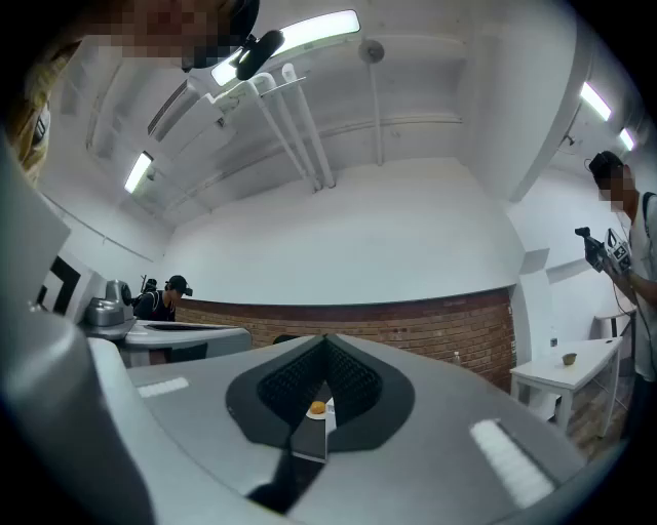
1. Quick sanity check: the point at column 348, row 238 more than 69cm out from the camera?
yes
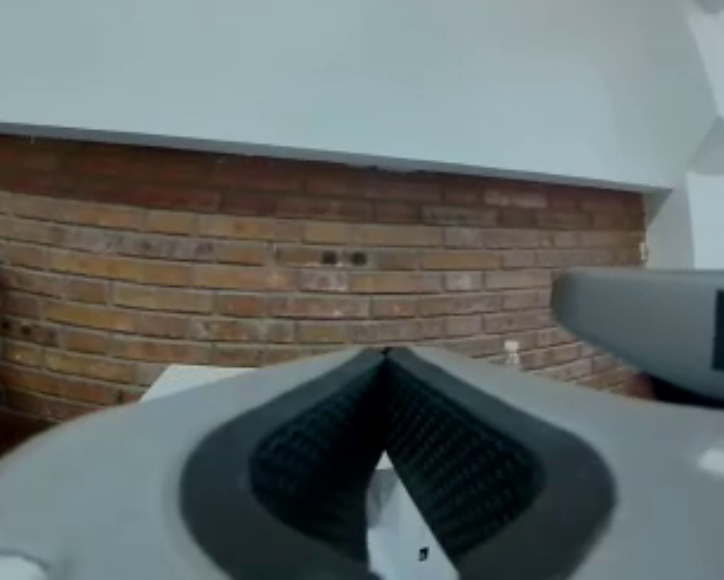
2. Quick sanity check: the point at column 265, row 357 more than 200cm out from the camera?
no
